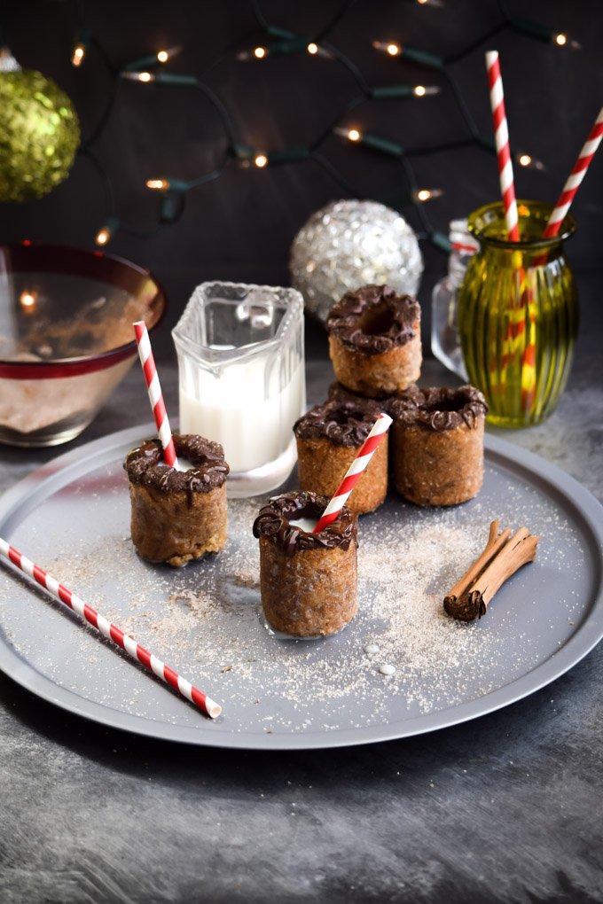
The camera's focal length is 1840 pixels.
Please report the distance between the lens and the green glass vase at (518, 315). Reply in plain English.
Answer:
The depth is 1.038 m.
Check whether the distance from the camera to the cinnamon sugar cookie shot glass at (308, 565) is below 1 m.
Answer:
Yes.
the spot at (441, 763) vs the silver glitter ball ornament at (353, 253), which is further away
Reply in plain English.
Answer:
My answer is the silver glitter ball ornament at (353, 253).
